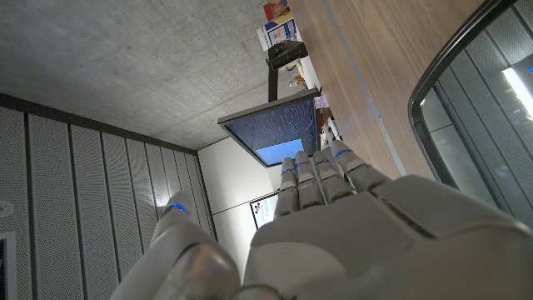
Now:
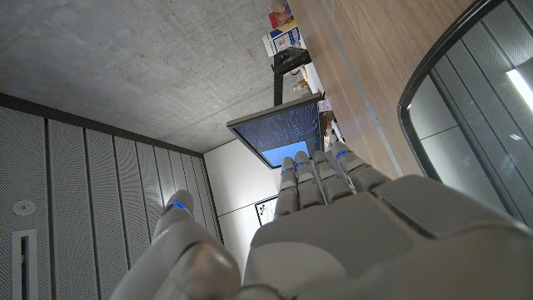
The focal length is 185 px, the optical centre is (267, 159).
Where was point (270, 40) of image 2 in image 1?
[264, 33]
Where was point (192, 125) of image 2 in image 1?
[185, 121]
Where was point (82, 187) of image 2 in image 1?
[66, 186]
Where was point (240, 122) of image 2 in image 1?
[232, 118]
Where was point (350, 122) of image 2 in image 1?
[348, 120]
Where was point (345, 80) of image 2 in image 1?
[344, 73]
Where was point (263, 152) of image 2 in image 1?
[257, 151]
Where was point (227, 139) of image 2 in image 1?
[222, 136]
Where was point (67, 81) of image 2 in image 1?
[48, 73]
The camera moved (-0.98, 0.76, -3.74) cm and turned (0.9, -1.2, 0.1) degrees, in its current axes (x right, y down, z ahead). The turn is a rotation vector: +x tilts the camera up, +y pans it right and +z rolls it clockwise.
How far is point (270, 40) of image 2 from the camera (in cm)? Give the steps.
Match in image 1: (264, 33)
Lens distortion: small, but non-square pixels can throw off triangulation
Depth ≈ 101.5 cm
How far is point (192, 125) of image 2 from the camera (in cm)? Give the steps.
Match in image 1: (185, 121)
Lens distortion: small
Without the rotation = (185, 121) rotated by (-0.9, 1.2, -0.1) degrees = (190, 124)
Disparity in x = 190 − 192 = -2 px, too small to triangulate
Depth ≈ 193.1 cm
